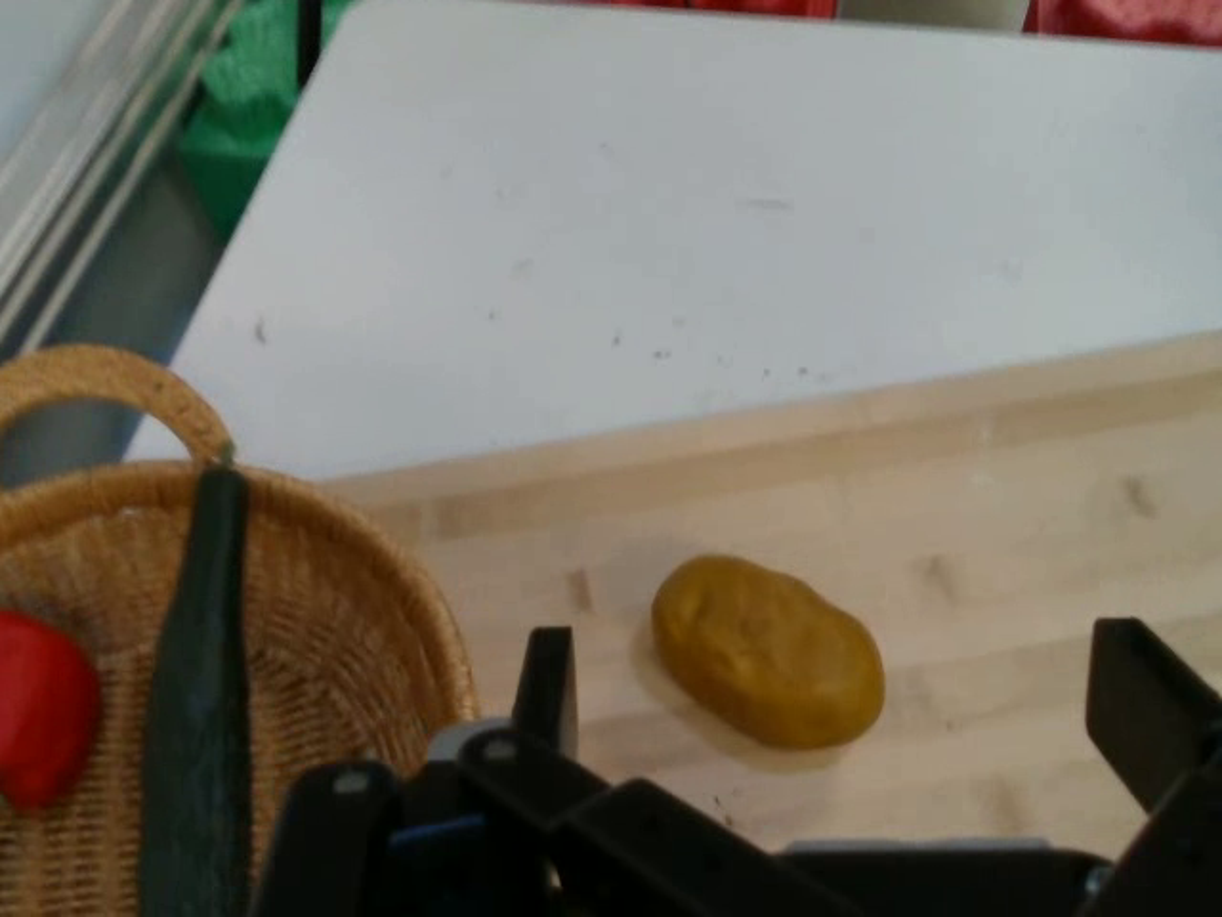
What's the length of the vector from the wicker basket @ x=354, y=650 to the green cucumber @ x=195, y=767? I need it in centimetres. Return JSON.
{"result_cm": 9.9}
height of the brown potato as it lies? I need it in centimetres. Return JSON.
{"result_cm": 5.7}
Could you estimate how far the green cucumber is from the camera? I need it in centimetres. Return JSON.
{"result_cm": 38.3}
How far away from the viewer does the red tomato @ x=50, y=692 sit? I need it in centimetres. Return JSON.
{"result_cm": 42.1}
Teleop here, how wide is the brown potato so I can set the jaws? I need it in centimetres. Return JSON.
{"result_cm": 5.8}
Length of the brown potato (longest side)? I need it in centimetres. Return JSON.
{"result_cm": 9.1}
